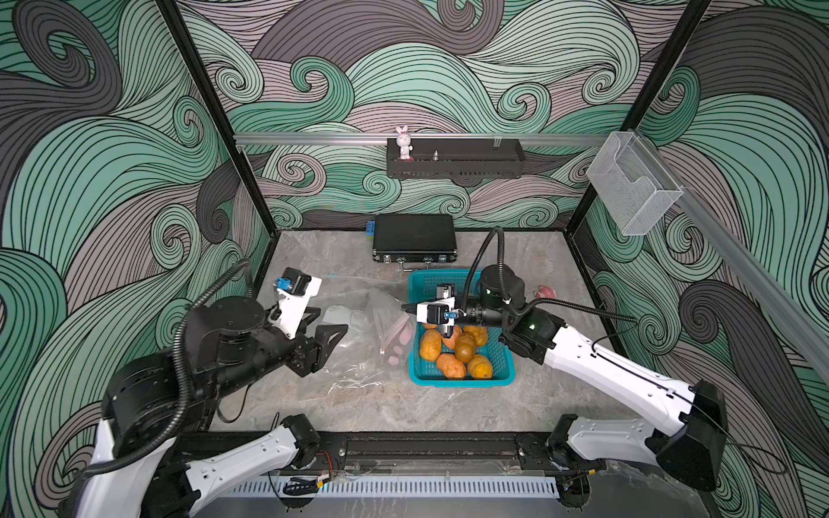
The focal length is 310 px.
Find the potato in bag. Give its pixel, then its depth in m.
(465, 348), 0.836 m
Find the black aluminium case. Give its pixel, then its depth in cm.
(392, 232), 116.6 cm
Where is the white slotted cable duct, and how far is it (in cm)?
(328, 487), 70.8 cm
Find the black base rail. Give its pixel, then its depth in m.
(365, 450), 0.760 m
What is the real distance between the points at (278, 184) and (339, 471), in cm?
90.4
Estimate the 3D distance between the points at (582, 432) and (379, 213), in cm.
90.4
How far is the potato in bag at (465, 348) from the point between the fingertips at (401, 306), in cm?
30.1
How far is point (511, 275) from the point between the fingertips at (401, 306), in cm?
22.4
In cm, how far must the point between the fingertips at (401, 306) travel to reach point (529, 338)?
24.4
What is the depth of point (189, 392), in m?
0.325
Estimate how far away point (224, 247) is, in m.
0.966
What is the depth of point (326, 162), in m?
1.061
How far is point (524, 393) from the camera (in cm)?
84.1
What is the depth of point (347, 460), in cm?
74.1
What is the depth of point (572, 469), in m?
0.661
